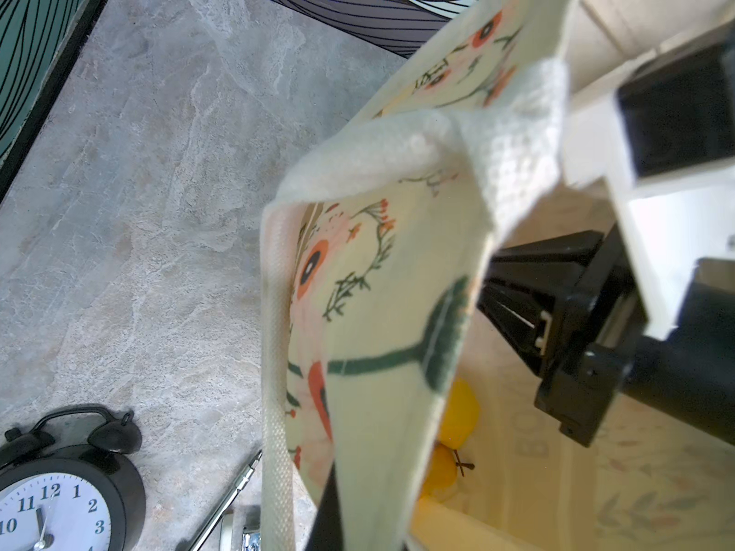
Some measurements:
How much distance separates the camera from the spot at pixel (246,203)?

337mm

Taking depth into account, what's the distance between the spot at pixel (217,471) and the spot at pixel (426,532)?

274mm

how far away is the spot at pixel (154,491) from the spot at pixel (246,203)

264mm

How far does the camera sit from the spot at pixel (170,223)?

305mm

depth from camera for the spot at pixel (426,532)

61mm

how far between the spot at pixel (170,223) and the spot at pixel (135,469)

211mm

